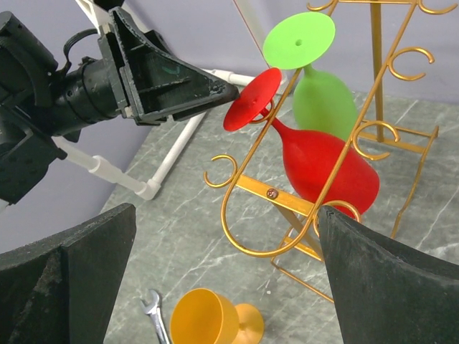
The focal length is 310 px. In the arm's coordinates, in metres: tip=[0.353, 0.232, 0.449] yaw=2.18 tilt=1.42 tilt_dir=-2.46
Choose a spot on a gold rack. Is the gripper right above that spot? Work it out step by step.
Gold rack: at (297, 239)
Going straight down, the gripper lands at: (350, 309)
Gap right in the picture ~ 0.009 m (as if seen from straight overhead; perspective puts the point's pixel left of the landing spot)
Gap up in the picture ~ 0.016 m
Picture right, in the arm's axes = (cos(yaw), sin(yaw)) = (cos(2.18), sin(2.18)) = (-0.572, 0.820)
Picture up, in the arm's axes = (-sin(yaw), cos(yaw)) = (-0.820, -0.572)
Move = gap right * picture right + gap up * picture up = 0.009 * (-0.572, 0.820) + 0.016 * (-0.820, -0.572) = (-0.018, -0.002) m
Goal = tip + move = (0.353, 0.232) + (-0.018, -0.002) = (0.335, 0.230) m
Distance to move = sqrt((-0.018)**2 + (-0.002)**2) = 0.018 m
Lined up (within 0.02 m)? 0.018 < 0.02, so yes
